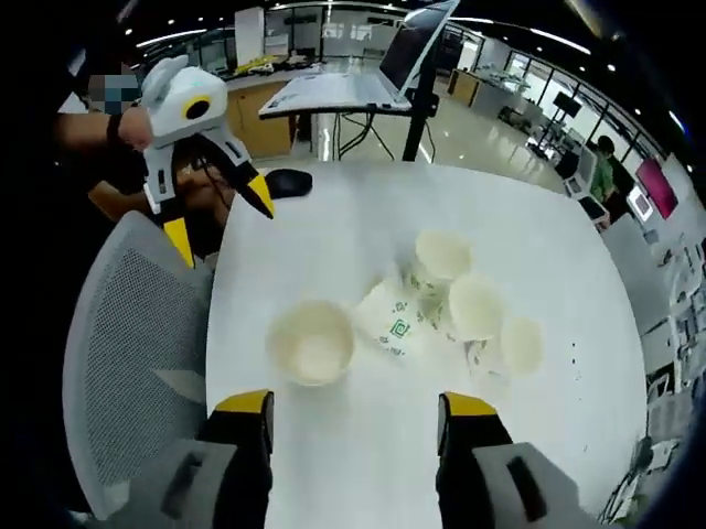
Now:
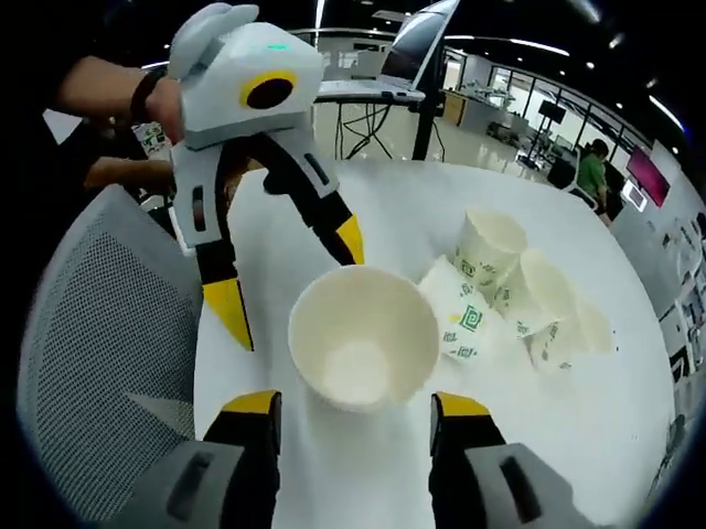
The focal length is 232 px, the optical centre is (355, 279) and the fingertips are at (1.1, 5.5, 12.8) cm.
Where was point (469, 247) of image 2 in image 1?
[416, 266]
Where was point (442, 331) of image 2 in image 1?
[377, 335]
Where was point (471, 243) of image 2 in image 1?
[417, 263]
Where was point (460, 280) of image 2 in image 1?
[397, 299]
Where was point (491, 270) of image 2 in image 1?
[433, 287]
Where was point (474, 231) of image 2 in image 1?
[417, 258]
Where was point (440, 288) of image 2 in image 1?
[377, 304]
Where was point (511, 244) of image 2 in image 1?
[451, 270]
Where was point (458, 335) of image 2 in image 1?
[389, 339]
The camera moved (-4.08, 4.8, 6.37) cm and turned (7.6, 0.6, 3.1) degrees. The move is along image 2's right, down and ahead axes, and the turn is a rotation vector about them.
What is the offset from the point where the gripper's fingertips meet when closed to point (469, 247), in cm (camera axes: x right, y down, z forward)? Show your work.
Same point in image 1: (416, 266)
Lens distortion: too large to triangulate
Estimated depth: about 20.2 cm
Right of the camera: about 10.9 cm
Down from the camera: about -3.1 cm
From the fingertips = (right, down, depth) - fingertips = (10.9, -3.1, 20.2) - (1.1, 5.5, 12.8) = (9.8, -8.6, 7.4) cm
If I closed now, would that point be between the fingertips? no
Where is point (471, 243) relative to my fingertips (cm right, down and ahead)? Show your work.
Same point in image 1: (417, 263)
Lens distortion: too large to triangulate
Estimated depth: about 19.6 cm
Right of the camera: about 10.9 cm
Down from the camera: about -3.5 cm
From the fingertips = (right, down, depth) - fingertips = (10.9, -3.5, 19.6) - (1.1, 5.5, 12.8) = (9.8, -9.0, 6.8) cm
If I closed now, would that point be between the fingertips? no
